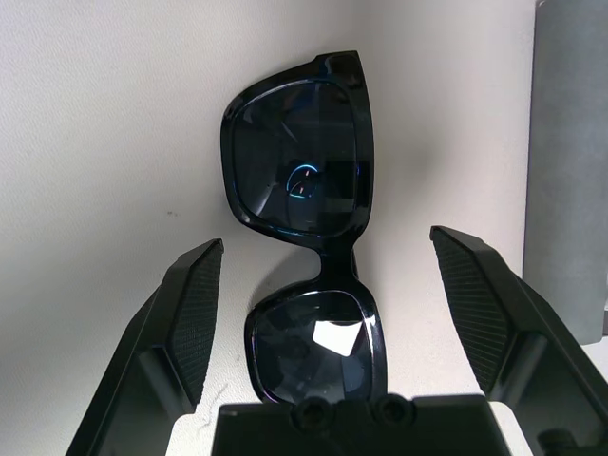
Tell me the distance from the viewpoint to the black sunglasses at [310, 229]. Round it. 14 centimeters
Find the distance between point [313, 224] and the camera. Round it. 14 centimeters
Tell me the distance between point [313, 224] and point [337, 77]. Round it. 5 centimeters
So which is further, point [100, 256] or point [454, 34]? Point [454, 34]
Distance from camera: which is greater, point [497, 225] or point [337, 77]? Point [497, 225]
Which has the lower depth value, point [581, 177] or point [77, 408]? Point [77, 408]
